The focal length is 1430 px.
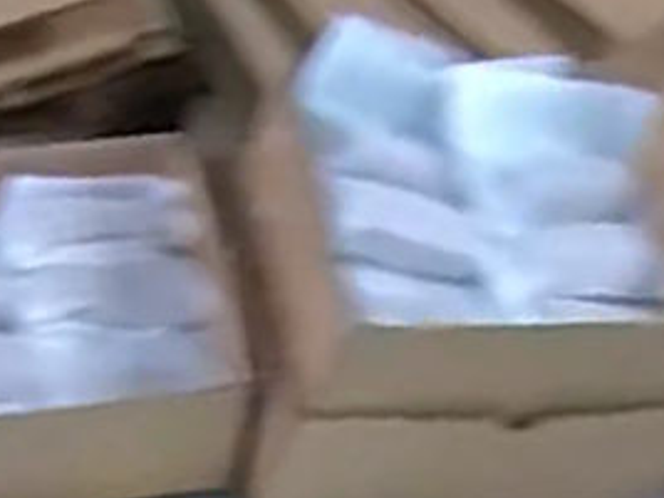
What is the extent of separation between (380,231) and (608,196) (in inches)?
4.79

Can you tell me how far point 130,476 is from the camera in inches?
25.04

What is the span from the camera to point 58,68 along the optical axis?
660mm

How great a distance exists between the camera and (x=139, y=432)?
2.032 ft

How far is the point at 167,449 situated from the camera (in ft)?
2.066

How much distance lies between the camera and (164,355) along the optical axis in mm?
635

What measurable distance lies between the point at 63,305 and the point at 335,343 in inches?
5.81

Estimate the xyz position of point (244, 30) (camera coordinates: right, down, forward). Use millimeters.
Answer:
(-43, -106, 704)

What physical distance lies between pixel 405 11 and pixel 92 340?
0.766ft

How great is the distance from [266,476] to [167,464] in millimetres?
45

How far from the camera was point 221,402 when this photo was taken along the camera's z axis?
0.619 meters

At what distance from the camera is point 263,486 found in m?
0.649

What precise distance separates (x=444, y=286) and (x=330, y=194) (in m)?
0.070

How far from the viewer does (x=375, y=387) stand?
1.900 ft

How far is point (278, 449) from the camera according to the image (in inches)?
25.18

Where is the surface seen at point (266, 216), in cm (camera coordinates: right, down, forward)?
(-2.9, -1.4, 63.5)

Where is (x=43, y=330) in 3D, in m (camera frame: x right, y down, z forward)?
(-0.130, 0.037, 0.637)
